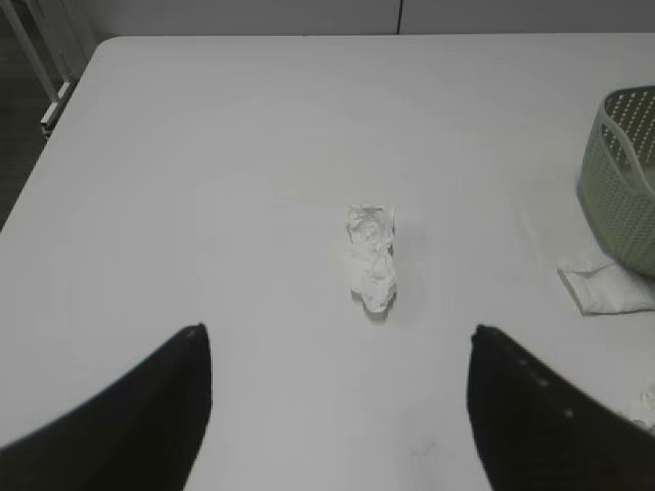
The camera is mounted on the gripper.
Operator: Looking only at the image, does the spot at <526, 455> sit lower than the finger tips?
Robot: yes
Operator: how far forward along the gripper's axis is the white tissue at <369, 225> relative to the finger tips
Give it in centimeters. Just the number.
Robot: 29.0
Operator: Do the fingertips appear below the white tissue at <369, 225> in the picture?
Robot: yes
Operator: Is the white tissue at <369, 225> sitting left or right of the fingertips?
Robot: right
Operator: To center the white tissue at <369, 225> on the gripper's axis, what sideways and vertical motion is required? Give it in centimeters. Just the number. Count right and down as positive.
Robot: 3.1, 7.5
